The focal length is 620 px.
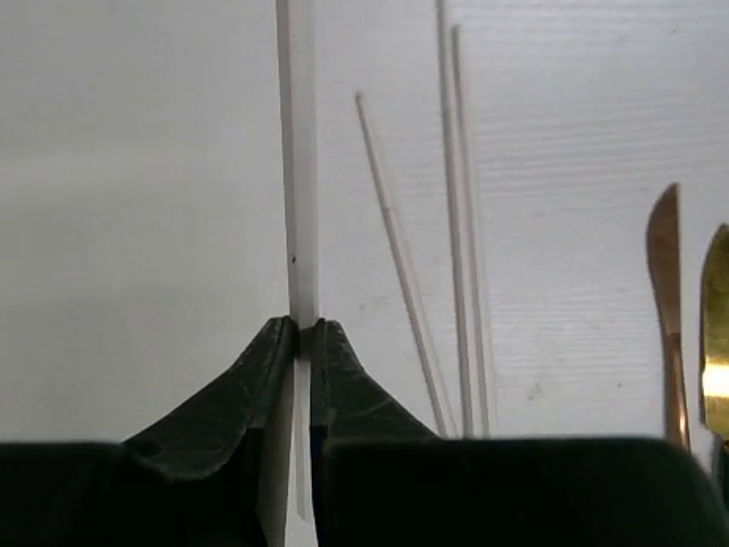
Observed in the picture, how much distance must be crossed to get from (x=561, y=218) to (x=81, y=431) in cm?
24.3

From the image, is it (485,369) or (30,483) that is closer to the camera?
(30,483)

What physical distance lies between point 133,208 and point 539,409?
21.3 centimetres

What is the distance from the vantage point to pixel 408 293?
0.28 metres

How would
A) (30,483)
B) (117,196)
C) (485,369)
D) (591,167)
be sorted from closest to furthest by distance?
(30,483) → (117,196) → (591,167) → (485,369)

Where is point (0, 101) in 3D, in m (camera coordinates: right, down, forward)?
(-0.149, -0.070, 0.240)

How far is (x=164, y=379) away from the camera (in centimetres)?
28.2

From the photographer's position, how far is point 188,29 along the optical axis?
0.24 metres

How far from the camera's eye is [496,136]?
0.27 meters

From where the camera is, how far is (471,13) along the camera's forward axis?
0.829 ft

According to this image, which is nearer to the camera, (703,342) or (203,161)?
(203,161)

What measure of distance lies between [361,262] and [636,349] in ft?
0.46

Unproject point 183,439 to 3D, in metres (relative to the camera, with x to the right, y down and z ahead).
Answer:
(-0.023, 0.021, 0.077)

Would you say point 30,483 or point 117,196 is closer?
point 30,483

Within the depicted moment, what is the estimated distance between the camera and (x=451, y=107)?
26.2cm

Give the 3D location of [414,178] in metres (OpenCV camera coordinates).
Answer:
(0.022, -0.041, 0.270)

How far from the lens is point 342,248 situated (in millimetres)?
274

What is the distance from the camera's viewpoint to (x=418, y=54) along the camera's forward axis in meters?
0.26

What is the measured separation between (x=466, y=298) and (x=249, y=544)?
0.23 meters

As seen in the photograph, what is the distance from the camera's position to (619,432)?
1.034ft

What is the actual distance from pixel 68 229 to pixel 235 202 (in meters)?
0.07

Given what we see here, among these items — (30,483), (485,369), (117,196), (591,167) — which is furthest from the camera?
(485,369)

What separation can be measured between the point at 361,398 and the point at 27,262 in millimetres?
222
